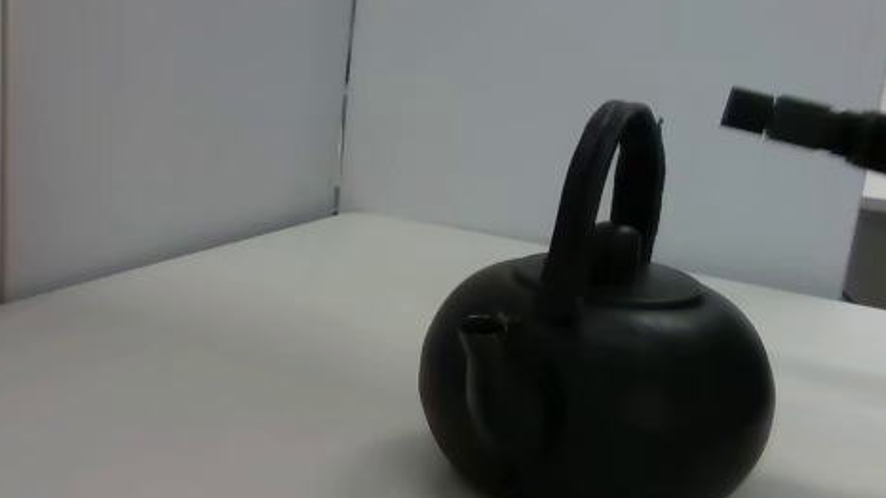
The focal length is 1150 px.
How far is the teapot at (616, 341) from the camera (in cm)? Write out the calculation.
Real size ≈ 11.6 cm
Edge pixels: (513, 259), (759, 454)
Size in pixels = √((759 - 513)² + (454 - 259)²) = 314 px
Depth = focal length · real size / size in pixels = 1150 · 11.6 / 314 = 42.5 cm
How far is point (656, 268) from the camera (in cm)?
46.8
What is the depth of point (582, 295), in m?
0.419
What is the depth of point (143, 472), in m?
0.460
